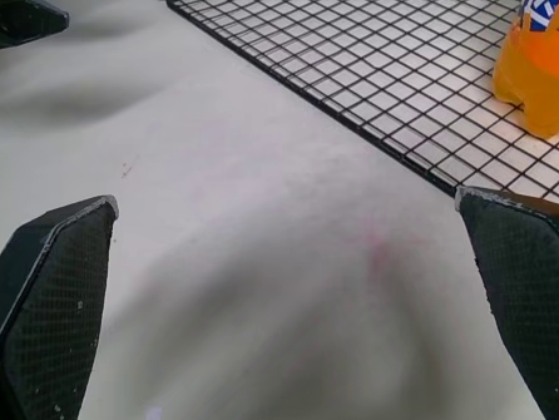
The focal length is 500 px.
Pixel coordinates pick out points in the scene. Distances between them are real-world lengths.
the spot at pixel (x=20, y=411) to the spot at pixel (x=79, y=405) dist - 2.1 centimeters
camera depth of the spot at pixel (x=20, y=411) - 6.1 centimeters
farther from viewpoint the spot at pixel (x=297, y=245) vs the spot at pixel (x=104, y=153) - the spot at pixel (x=104, y=153)
